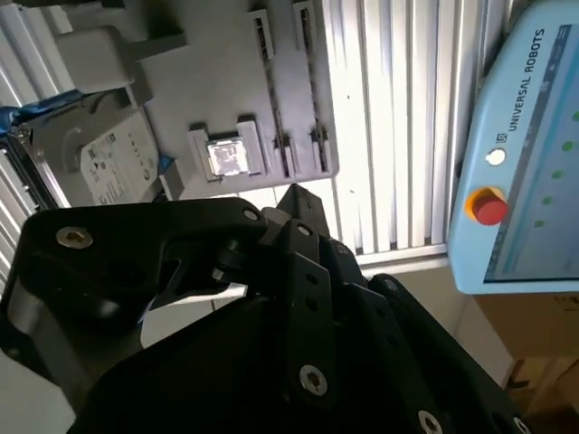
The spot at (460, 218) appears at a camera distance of 36.1 centimetres.
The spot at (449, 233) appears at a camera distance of 38.4 centimetres.
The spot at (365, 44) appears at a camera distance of 30.8 centimetres.
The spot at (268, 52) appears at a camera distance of 29.0 centimetres.
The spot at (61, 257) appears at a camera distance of 6.6 centimetres.
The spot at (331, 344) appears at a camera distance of 7.4 centimetres.
